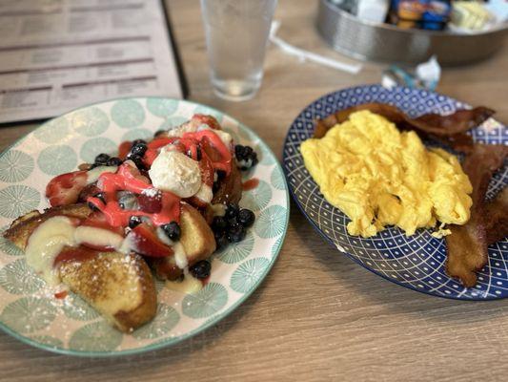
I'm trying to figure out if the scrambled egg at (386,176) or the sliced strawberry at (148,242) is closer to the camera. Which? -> The sliced strawberry
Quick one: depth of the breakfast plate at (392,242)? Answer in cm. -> 49.3 centimeters
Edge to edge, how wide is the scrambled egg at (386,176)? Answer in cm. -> 10.0 centimeters
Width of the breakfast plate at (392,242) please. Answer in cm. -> 21.8 centimeters
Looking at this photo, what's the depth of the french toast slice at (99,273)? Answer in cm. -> 42.9 centimeters
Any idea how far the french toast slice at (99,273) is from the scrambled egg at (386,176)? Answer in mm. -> 262 millimeters
